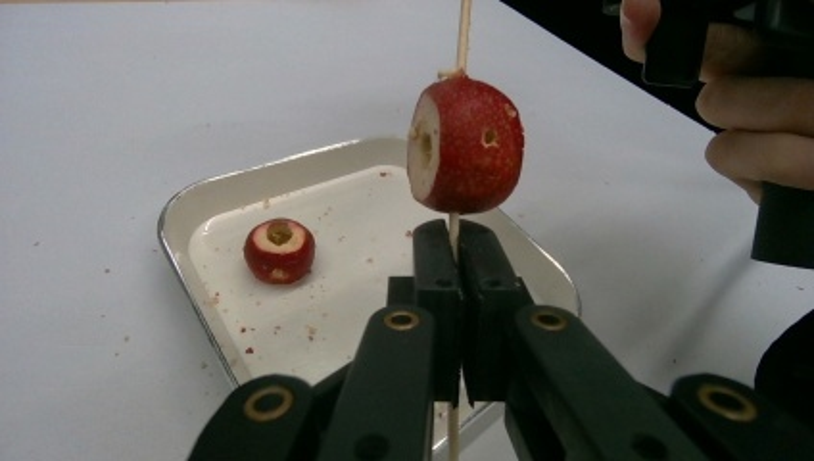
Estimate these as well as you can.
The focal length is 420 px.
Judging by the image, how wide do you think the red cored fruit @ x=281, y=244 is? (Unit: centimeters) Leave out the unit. 2.8
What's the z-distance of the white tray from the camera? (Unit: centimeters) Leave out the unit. 16.7
